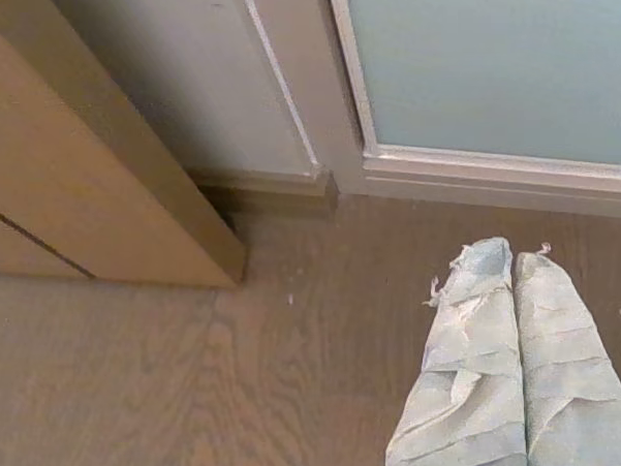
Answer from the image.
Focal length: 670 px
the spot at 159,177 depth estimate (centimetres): 55.1
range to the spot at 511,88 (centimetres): 57.8
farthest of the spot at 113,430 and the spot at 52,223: spot at 113,430
